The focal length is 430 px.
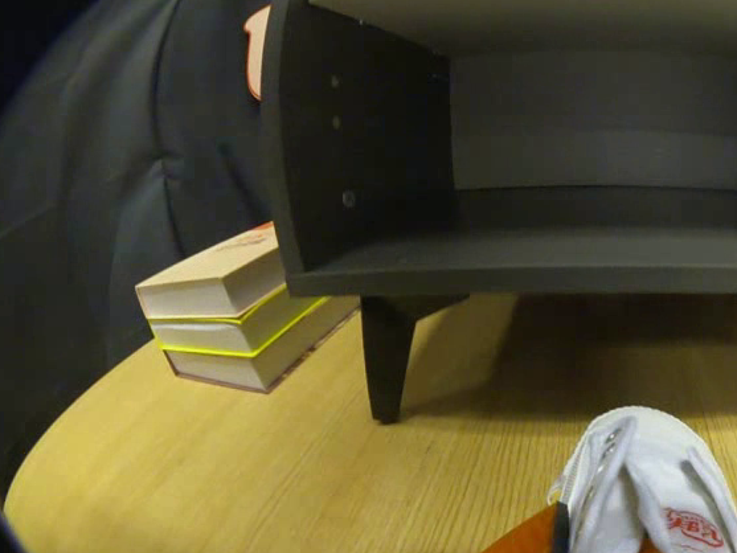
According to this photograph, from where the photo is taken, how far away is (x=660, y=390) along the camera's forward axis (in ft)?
0.70

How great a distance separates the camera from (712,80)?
0.950 feet

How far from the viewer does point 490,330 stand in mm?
353

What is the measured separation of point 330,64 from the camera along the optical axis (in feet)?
0.77

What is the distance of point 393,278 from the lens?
0.20 metres

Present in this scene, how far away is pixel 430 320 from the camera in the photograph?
39.8cm

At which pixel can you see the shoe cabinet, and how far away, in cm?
(594, 144), 37.0 cm

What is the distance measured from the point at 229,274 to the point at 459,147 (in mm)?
266

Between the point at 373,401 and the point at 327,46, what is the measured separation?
250 mm

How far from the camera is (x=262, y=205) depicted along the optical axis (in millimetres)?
804

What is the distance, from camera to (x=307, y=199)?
23.2 centimetres

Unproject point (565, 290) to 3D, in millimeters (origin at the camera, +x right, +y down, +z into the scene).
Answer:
(80, 6, 165)

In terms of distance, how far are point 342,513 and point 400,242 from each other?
174mm

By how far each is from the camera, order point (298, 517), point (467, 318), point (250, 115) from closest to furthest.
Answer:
point (298, 517), point (467, 318), point (250, 115)

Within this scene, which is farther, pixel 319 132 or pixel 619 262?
pixel 319 132

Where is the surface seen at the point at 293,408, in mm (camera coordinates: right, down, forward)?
(-64, 108, 317)

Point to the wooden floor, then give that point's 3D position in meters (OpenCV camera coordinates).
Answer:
(237, 475), at (-0.102, 0.138, 0.255)

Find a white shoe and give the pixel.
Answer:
(654, 494)

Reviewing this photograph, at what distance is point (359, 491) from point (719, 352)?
26.9cm

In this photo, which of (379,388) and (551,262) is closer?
(551,262)
